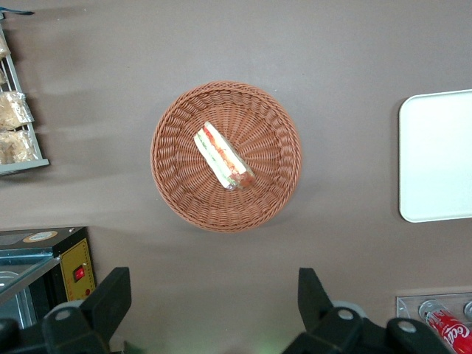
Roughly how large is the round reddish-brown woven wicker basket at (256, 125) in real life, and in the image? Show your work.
True size: about 29.1 cm
Edge pixels: (226, 81), (226, 231)
Apparent size = 231 - 81 = 150 px
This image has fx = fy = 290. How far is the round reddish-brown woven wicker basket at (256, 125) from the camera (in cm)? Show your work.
Depth = focal length * true size / apparent size = 290 * 29.1 / 150 = 56.3 cm
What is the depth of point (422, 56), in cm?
55.7
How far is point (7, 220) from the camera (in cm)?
65.2
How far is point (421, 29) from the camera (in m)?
0.55
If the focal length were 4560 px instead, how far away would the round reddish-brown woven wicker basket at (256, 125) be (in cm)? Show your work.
Depth = focal length * true size / apparent size = 4560 * 29.1 / 150 = 884.6 cm
